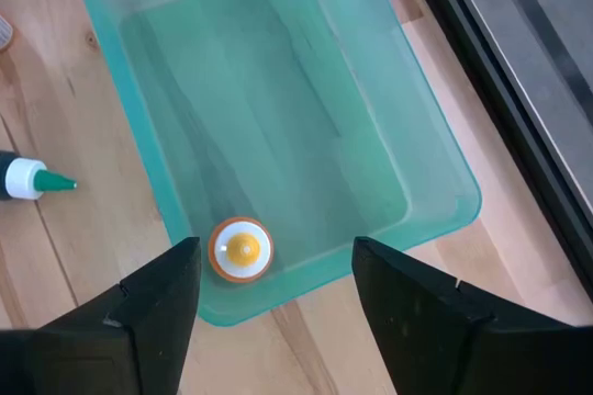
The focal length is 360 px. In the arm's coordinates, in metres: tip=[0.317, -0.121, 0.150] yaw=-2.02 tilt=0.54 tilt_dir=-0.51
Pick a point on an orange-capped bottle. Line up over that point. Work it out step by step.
Orange-capped bottle: pixel (239, 250)
Where the gripper would land: (270, 260)
Offset right in the picture ≈ -0.014 m
Offset up in the picture ≈ 0.004 m
Picture right, in the arm's axes = (cos(yaw), sin(yaw)) = (cos(-2.02), sin(-2.02)) = (-0.434, -0.901)
Picture up, in the arm's axes = (-sin(yaw), cos(yaw)) = (0.901, -0.434)
Move = offset right × picture right + offset up × picture up = -0.014 × (-0.434, -0.901) + 0.004 × (0.901, -0.434) = (0.010, 0.011) m
Goal = tip + move = (0.317, -0.121) + (0.010, 0.011) = (0.327, -0.110) m
Distance to move = √(0.010² + 0.011²) = 0.015 m
Lined up already (within 0.02 m)? 0.015 < 0.02, so yes
